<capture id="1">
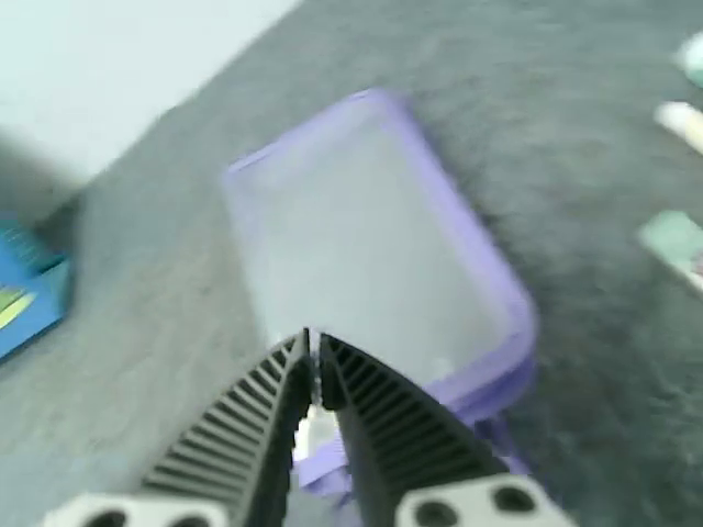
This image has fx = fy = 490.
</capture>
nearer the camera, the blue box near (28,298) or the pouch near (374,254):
The pouch
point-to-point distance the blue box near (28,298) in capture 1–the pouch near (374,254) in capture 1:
28.7 cm
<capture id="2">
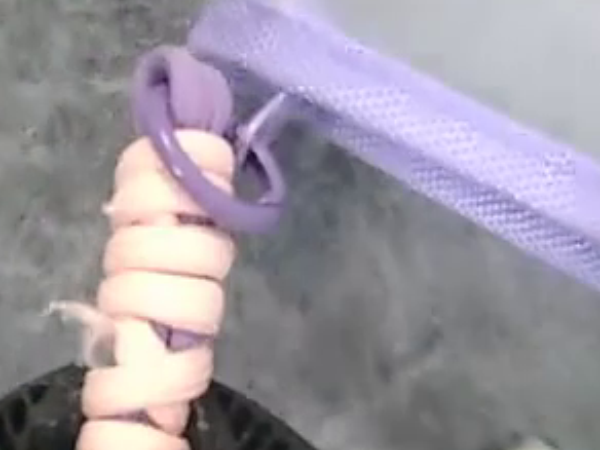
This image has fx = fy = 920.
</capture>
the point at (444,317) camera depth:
17.0 cm
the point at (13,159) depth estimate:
15.7 cm
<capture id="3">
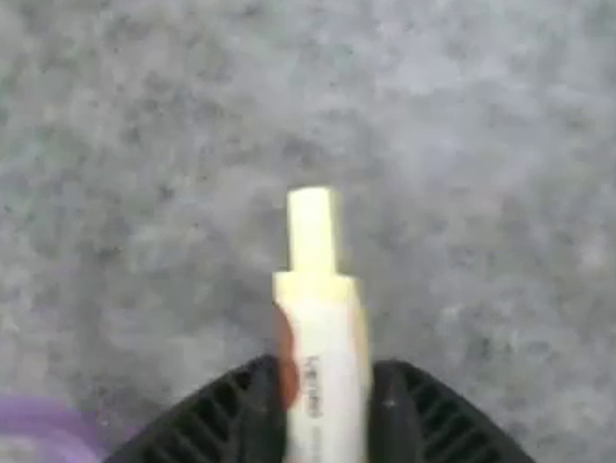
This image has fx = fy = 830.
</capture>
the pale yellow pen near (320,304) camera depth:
11.6 cm
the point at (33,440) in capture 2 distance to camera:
10.7 cm
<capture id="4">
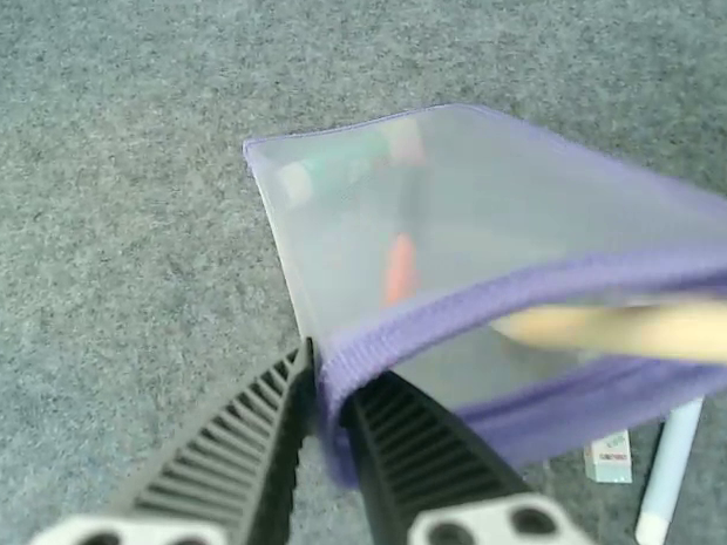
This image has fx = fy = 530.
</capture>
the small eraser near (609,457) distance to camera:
24.4 cm
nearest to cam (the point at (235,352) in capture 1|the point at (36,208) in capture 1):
The point at (235,352) in capture 1
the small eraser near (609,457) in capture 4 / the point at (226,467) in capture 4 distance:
21.3 cm
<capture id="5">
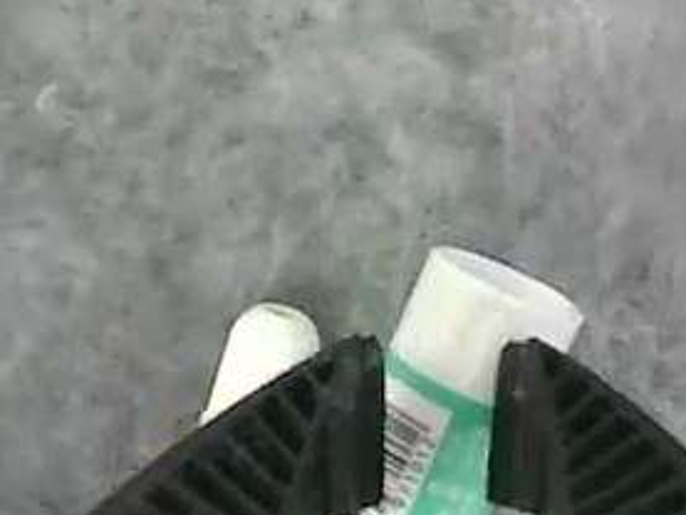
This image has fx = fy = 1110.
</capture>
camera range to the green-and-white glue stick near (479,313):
12.0 cm
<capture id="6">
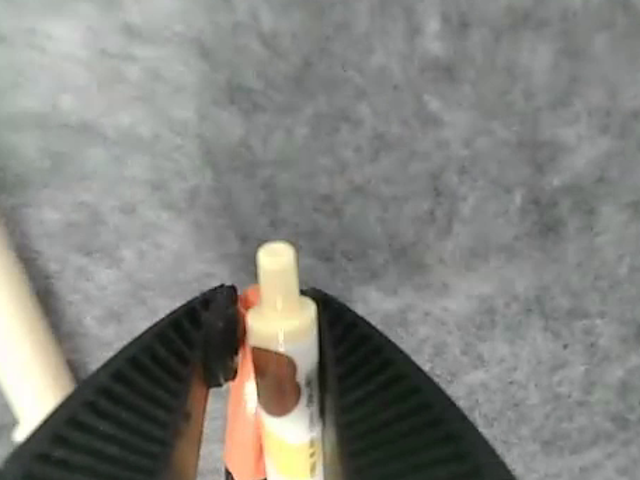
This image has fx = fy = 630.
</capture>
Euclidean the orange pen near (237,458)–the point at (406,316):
4.3 cm
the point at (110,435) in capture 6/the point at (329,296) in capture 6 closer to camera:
The point at (110,435) in capture 6
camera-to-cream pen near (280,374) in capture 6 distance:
11.1 cm
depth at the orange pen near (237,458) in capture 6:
12.3 cm
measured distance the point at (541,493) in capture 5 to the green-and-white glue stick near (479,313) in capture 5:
2.1 cm
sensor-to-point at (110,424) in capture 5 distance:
14.8 cm
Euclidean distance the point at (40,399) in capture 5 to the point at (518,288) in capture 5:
6.4 cm
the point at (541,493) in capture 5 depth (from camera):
10.7 cm
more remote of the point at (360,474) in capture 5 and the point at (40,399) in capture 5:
The point at (40,399) in capture 5
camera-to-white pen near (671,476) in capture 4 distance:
24.8 cm
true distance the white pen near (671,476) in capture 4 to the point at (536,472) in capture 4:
6.1 cm
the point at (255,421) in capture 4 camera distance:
9.8 cm
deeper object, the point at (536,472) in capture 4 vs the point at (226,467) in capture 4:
The point at (536,472) in capture 4
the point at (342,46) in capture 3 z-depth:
12.0 cm
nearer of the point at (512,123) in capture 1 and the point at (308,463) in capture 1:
The point at (308,463) in capture 1
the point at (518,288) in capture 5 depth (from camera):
12.4 cm
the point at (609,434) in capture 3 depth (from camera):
11.7 cm
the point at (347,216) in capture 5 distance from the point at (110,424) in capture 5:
4.0 cm
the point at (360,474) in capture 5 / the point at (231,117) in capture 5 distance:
4.8 cm
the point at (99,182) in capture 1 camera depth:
46.3 cm
